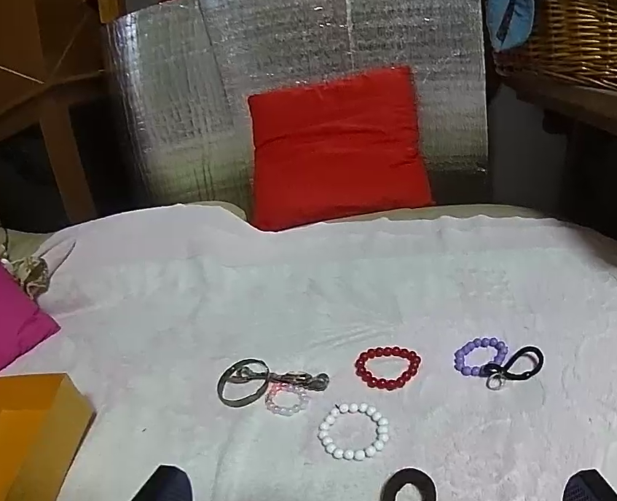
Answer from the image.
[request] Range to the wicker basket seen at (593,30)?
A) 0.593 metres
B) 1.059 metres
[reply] A
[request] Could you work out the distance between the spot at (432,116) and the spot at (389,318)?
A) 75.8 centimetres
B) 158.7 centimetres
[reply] A
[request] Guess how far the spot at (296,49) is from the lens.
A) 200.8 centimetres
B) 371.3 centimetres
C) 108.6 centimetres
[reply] C
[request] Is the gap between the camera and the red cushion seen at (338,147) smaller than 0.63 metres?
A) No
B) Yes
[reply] A
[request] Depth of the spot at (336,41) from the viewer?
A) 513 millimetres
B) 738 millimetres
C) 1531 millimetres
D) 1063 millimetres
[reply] D
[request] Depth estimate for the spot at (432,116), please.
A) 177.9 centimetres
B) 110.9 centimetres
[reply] B
